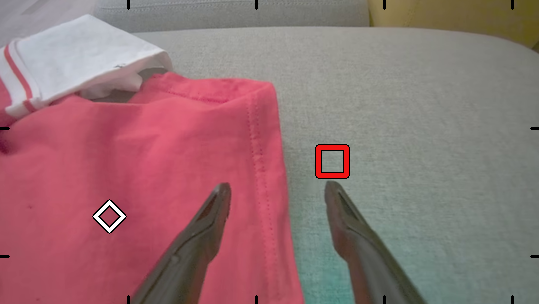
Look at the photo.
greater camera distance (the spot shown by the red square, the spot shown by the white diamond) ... the spot shown by the red square
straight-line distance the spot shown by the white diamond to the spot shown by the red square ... 130 millimetres
